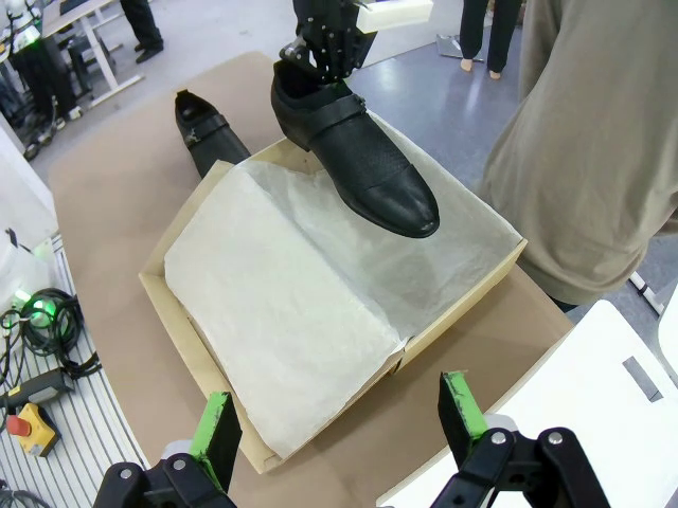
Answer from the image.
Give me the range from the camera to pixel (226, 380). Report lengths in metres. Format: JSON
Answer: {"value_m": 0.468}
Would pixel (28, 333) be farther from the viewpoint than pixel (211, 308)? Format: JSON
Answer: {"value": true}
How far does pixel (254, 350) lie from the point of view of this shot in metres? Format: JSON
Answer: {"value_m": 0.444}
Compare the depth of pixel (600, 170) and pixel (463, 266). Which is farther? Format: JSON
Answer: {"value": "pixel (463, 266)"}
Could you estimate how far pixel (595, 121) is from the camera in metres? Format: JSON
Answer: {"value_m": 0.374}
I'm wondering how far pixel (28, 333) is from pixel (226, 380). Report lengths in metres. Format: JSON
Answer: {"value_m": 0.493}
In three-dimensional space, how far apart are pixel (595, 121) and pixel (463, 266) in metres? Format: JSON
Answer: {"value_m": 0.277}
